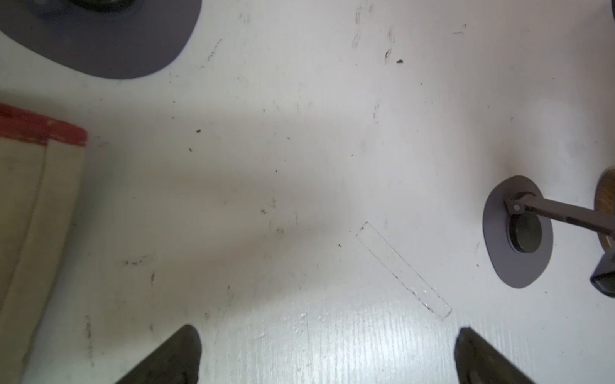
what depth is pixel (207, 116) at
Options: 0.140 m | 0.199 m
0.140 m

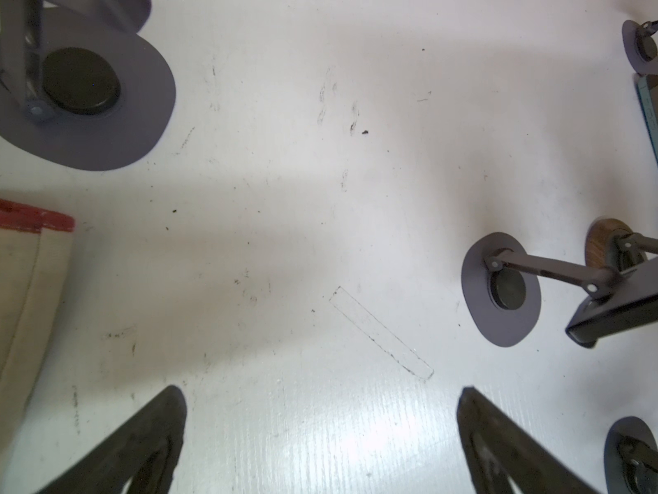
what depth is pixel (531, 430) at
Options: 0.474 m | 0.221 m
0.221 m

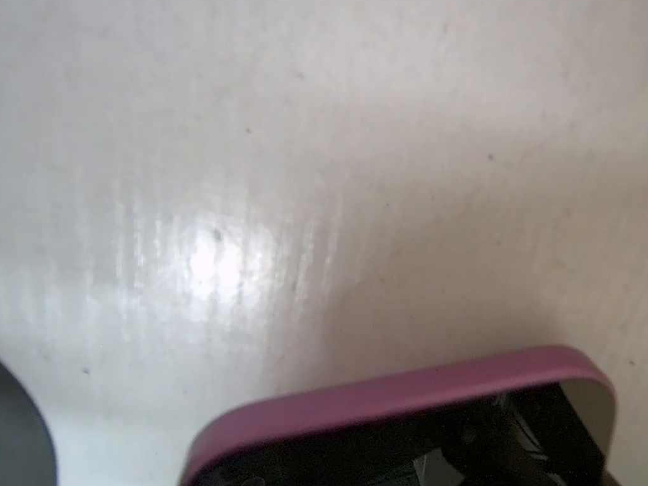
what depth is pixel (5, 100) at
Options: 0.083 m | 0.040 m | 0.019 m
0.083 m

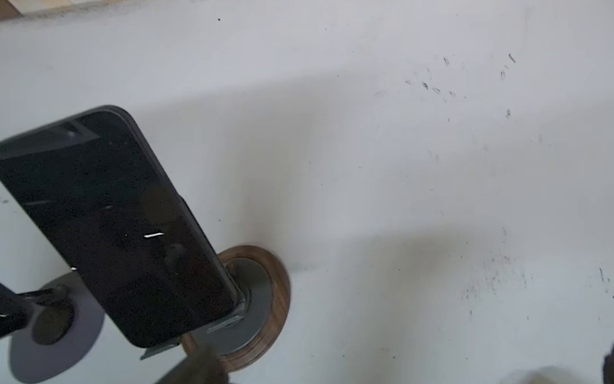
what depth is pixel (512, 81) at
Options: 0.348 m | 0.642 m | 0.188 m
0.348 m

